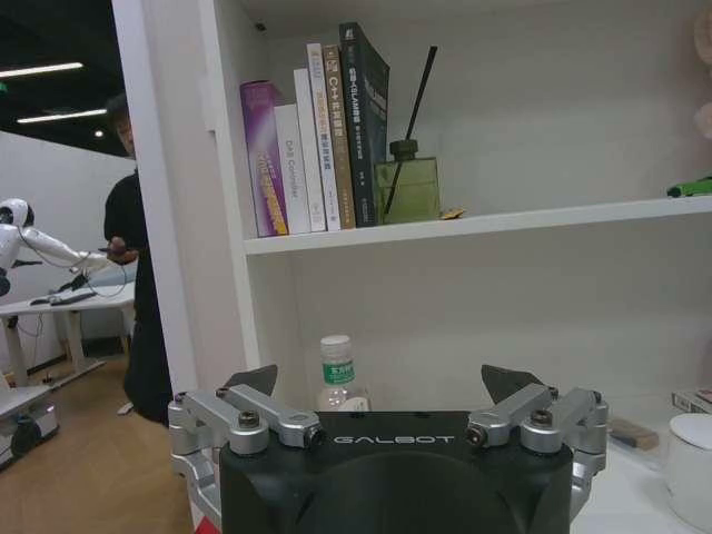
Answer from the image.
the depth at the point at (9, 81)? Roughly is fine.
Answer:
599 centimetres
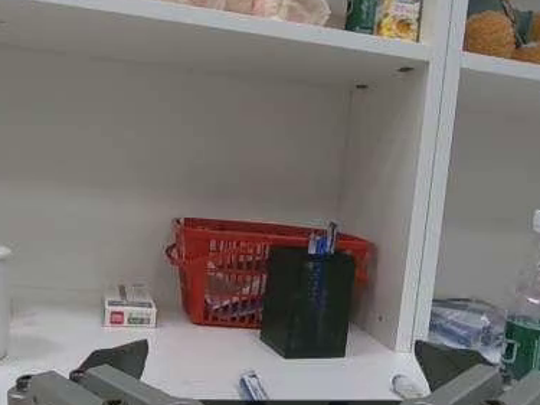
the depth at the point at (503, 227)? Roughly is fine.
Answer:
94 centimetres
